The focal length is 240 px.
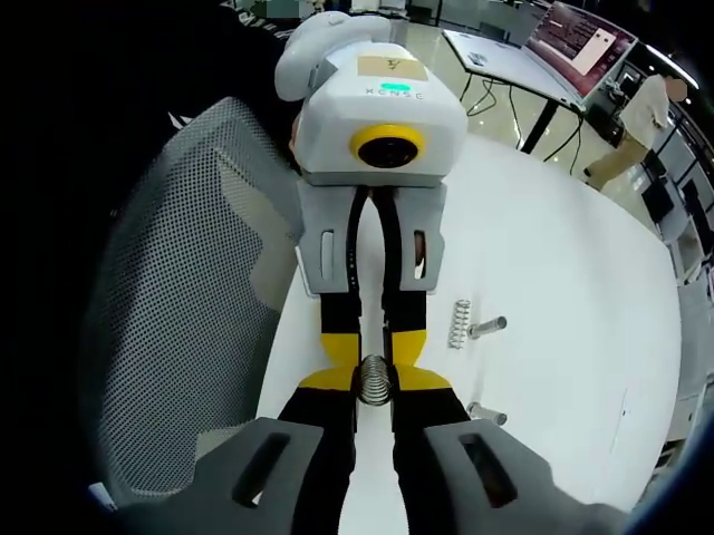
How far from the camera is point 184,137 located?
4.96 inches

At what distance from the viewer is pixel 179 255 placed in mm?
149

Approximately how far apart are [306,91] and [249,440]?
127 mm

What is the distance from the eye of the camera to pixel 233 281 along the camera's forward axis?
205 millimetres

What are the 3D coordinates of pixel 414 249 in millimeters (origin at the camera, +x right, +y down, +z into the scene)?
(27, -8, 127)

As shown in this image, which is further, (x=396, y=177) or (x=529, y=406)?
(x=529, y=406)

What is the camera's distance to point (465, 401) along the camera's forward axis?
0.196 m

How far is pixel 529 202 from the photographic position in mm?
305

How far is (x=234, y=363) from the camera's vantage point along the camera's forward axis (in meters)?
0.206

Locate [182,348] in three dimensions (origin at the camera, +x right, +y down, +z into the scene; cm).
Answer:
(-15.9, 7.4, 15.0)

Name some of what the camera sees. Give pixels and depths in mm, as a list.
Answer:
- loose spring (457, 323): 229 mm
- pin (488, 326): 188 mm

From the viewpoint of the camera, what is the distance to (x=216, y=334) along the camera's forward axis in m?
0.187

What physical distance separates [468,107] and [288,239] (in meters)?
1.138

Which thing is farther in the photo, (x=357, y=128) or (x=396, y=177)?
(x=396, y=177)

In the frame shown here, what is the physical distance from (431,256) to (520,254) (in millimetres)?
220

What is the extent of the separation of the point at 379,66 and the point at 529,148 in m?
0.756

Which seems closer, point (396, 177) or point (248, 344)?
point (396, 177)

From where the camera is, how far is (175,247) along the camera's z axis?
0.145 m
